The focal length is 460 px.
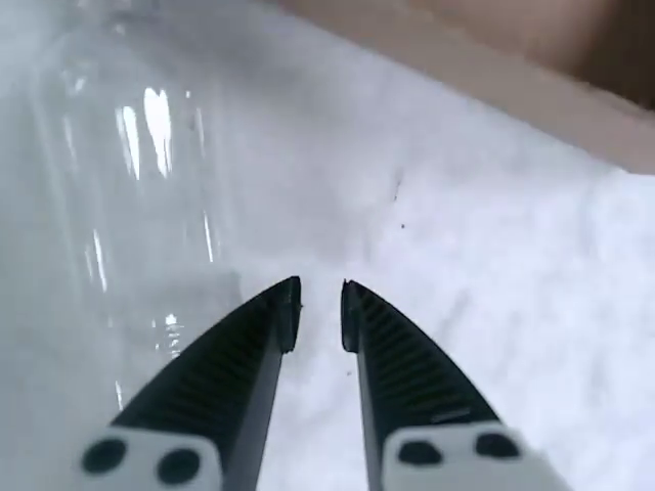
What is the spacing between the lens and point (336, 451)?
164 mm

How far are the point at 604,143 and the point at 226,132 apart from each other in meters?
0.109

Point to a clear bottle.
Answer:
[133,153]

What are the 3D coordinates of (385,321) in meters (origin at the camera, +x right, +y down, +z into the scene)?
(0.016, 0.021, 0.116)

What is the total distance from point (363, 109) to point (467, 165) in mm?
37

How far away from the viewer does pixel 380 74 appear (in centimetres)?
14.2

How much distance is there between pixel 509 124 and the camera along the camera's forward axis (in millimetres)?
143

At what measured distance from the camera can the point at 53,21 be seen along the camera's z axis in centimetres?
14.3

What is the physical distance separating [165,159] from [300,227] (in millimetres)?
49

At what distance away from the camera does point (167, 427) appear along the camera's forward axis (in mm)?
82

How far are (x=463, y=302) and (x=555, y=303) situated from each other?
0.030m

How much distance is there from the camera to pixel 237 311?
119 mm

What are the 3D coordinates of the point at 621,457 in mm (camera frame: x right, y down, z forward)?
(106, 77, 163)

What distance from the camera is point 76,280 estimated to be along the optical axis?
0.157 metres

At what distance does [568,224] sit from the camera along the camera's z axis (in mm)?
149
